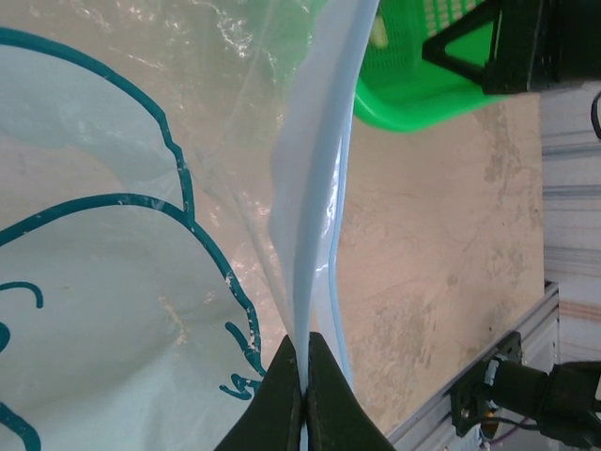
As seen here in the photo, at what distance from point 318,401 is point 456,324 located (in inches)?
17.53

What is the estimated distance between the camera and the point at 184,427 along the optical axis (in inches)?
8.70

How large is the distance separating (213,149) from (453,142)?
314 mm

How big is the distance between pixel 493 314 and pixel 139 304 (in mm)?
492

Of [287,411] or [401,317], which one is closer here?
[287,411]

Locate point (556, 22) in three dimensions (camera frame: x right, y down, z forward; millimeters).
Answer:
(151, -117, 211)

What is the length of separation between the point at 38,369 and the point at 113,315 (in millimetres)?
41

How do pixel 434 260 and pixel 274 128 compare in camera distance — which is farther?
pixel 434 260

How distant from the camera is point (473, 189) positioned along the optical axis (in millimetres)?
466

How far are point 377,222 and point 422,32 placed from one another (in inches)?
6.54

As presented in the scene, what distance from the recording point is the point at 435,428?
0.431 metres

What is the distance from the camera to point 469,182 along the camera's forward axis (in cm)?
45.6

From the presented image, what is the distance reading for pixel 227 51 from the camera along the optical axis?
0.229 m

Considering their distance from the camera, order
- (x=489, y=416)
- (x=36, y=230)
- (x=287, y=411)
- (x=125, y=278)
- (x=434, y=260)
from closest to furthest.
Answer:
(x=287, y=411), (x=36, y=230), (x=125, y=278), (x=434, y=260), (x=489, y=416)

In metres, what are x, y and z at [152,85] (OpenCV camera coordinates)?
(-0.081, -0.077, 0.205)

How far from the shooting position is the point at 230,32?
230 millimetres

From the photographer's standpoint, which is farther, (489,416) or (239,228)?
(489,416)

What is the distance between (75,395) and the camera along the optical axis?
0.191 meters

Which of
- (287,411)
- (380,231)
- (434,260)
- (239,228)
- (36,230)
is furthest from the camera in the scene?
(434,260)

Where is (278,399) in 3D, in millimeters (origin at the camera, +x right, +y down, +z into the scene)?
(-3, 31, 63)

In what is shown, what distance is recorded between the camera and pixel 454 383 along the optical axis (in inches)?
17.95

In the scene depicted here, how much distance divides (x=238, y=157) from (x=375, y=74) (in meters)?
0.138

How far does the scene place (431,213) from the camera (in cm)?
40.3
